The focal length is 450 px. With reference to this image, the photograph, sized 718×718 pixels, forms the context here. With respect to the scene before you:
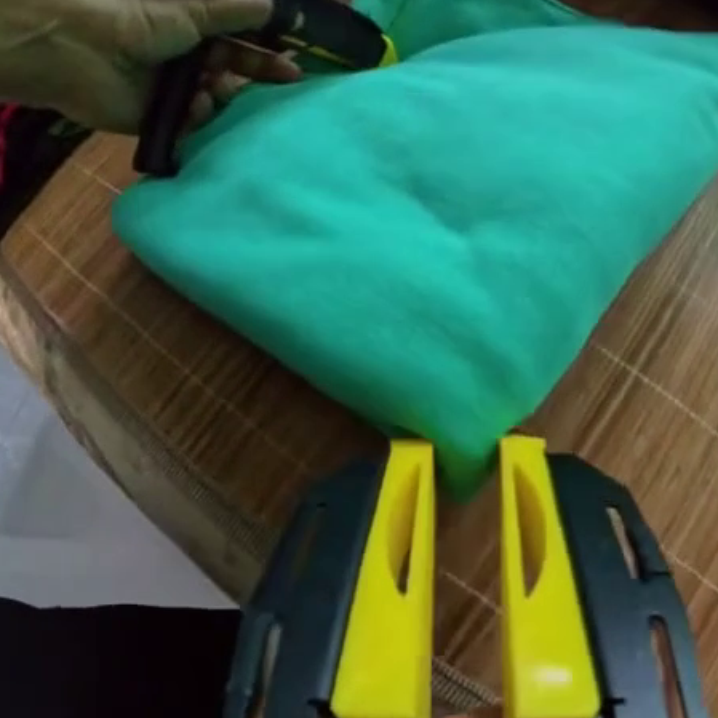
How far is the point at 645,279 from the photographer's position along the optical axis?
0.681 feet

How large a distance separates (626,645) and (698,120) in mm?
251

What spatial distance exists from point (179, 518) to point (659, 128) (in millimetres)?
311

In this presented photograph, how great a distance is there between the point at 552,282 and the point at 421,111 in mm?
108

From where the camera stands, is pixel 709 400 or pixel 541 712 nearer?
pixel 541 712

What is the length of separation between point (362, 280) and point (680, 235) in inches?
7.73

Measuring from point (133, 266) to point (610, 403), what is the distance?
29.9cm

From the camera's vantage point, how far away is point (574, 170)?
0.16m

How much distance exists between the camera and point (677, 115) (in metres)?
0.17

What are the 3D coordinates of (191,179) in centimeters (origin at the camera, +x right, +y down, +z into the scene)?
(-8.8, -9.3, 22.2)

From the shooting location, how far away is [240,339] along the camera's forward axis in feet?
0.80

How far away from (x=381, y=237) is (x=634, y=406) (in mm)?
138

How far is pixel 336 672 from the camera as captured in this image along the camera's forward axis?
0.06 metres

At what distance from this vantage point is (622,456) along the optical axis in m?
0.17

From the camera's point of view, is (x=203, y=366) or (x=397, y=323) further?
(x=203, y=366)

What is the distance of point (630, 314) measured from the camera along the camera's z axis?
20.2 cm

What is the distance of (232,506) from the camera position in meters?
0.21

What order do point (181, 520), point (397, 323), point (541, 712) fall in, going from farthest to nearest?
1. point (181, 520)
2. point (397, 323)
3. point (541, 712)

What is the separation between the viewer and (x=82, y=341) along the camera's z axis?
27.6cm

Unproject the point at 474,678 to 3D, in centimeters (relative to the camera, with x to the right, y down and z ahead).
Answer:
(4.4, 13.7, 15.4)

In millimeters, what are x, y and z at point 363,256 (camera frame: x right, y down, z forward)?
(1, -37, 164)

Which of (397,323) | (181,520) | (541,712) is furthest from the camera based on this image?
(181,520)

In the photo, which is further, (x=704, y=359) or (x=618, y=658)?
(x=704, y=359)
